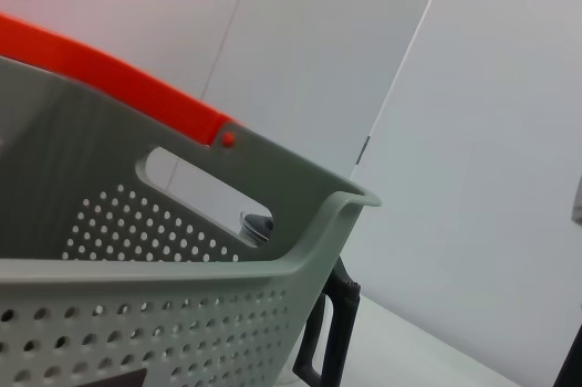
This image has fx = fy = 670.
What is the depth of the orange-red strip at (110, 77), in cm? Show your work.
Physical size ≈ 2.3 cm
Endpoints: (104, 92), (119, 60)
Size in pixels = √((119 - 104)² + (92 - 60)²) = 35 px
Distance from the camera = focal length × physical size / size in pixels = 670 × 2.3 / 35 = 44.0 cm
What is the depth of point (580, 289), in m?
0.86
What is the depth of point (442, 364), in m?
0.82
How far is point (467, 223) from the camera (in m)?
0.91
